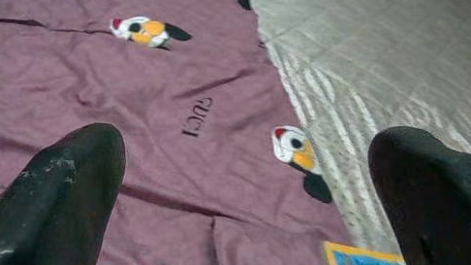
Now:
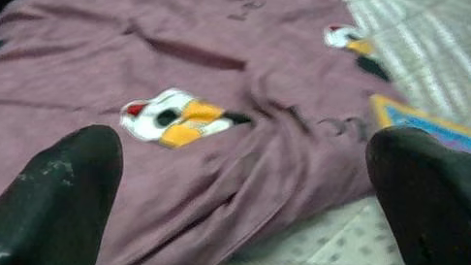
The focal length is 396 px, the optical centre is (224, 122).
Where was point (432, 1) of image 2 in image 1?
[356, 73]
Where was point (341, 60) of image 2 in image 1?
[290, 184]
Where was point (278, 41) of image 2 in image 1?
[232, 162]
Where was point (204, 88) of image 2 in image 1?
[171, 248]
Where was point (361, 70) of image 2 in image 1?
[307, 196]
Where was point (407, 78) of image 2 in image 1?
[342, 185]
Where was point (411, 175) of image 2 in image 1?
on the gripper
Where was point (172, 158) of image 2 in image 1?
out of view
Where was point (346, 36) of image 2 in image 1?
[291, 142]
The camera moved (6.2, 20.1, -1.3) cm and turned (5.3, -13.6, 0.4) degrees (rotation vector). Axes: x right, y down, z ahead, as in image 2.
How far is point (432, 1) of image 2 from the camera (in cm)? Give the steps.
In image 1: (356, 73)
Lens distortion: small
Without the rotation = (356, 73) rotated by (-5.3, 13.6, -0.4) degrees = (470, 105)
Shift in y = 105 − 1 = 104 px
Pixels from centre = 105 − 122 = -17 px
Depth = (focal length × move down − pixels from centre × move ahead) ÷ shift = (396 × 20.1 − (-17) × (-1.3)) ÷ 104 = (7959.6 − 22.1) ÷ 104 = 7937.5 ÷ 104 = 76.3 cm
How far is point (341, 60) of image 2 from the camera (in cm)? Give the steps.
In image 1: (290, 184)
Lens distortion: small
Without the rotation = (290, 184) rotated by (-5.3, 13.6, -0.4) degrees = (396, 228)
Shift in y = 228 − 60 = 168 px
Pixels from centre = 228 − 122 = 106 px
Depth = (focal length × move down − pixels from centre × move ahead) ÷ shift = (396 × 20.1 − 106 × (-1.3)) ÷ 168 = (7959.6 − (-137.8)) ÷ 168 = 8097.4 ÷ 168 = 48.2 cm
